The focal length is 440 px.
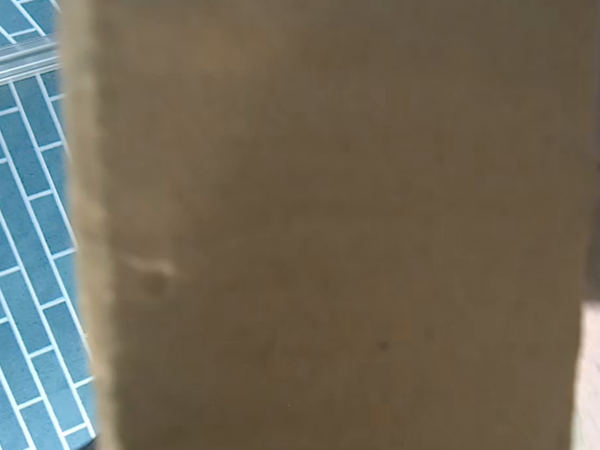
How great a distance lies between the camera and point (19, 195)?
76.2cm

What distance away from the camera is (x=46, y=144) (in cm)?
77.4

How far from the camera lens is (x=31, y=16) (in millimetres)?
709

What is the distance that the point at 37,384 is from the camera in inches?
28.79

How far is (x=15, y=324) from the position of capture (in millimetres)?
739

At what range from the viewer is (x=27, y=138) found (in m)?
0.773
